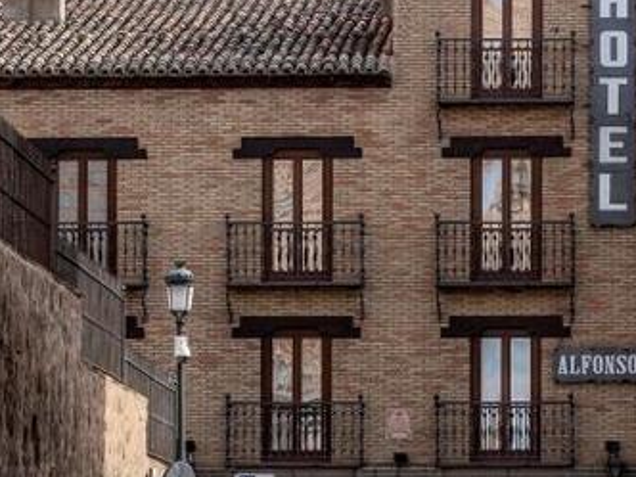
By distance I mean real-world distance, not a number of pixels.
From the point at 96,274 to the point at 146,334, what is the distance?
23.3m

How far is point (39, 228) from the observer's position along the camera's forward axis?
29.7 meters

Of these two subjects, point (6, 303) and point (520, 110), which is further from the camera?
point (520, 110)

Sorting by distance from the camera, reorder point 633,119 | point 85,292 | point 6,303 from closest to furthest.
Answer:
point 6,303, point 85,292, point 633,119

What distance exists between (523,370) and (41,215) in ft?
87.3

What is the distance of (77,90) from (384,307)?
620cm

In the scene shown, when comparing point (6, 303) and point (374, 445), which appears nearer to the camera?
point (6, 303)

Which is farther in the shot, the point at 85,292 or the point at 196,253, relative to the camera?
the point at 196,253

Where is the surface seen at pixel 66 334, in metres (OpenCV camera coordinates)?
(-2.23, 0.85, 30.35)

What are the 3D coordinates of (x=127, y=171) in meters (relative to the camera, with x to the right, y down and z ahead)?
(-3.13, -1.10, 56.38)

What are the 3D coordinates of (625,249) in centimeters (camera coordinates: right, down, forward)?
(498, 19, 5559)

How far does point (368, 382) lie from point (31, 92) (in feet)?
24.0

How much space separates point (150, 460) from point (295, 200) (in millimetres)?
19536

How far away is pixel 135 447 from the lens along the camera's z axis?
35.4 meters

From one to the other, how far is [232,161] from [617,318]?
22.3 feet

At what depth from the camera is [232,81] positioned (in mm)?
56336

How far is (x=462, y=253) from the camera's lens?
55802 mm

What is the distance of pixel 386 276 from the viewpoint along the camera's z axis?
55836 mm

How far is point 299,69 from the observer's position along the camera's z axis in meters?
56.2

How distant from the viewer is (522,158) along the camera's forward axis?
2202 inches

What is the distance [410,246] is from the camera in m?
55.9

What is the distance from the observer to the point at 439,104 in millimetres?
55891

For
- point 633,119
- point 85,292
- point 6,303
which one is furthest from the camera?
point 633,119
